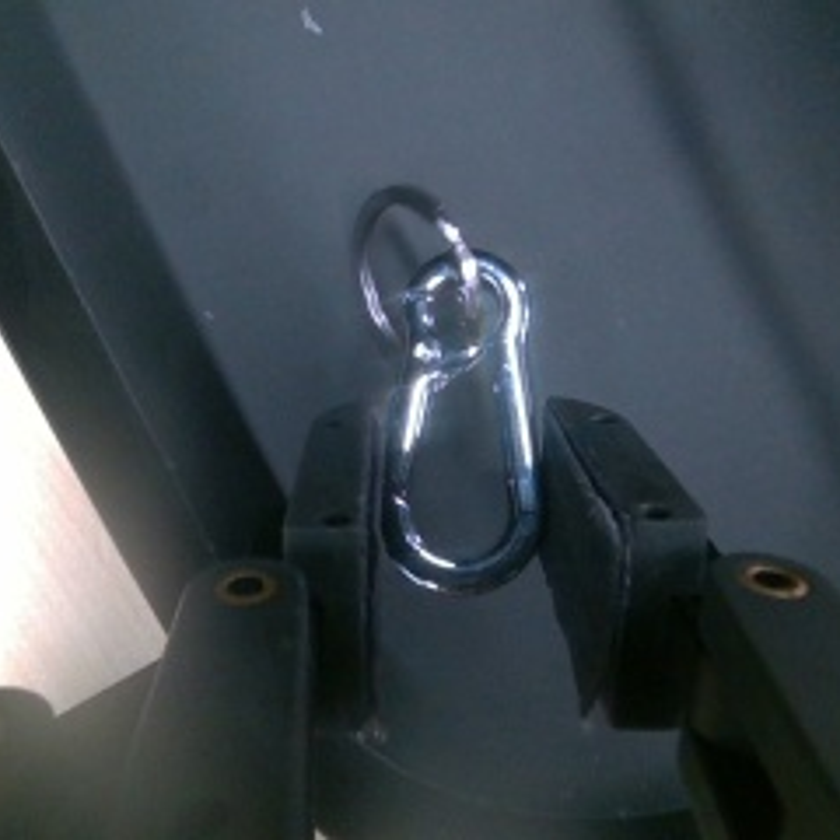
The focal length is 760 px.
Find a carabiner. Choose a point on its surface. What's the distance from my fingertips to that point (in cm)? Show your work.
Where the fingertips would meet: pixel (454, 463), depth: about 11.2 cm
Carabiner: pixel (439, 358), depth: about 10.3 cm
Ahead = object depth - fingertip depth = 10.3 - 11.2 = -0.9 cm
Right of the fingertips: about -0.3 cm
Down from the fingertips: about -1.5 cm
Total distance = sqrt(ahead^2 + right^2 + down^2) = sqrt((-0.9)^2 + (-0.3)^2 + (-1.5)^2) = 1.8 cm
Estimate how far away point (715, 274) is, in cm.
13.5
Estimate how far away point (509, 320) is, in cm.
10.6
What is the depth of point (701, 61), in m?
0.129
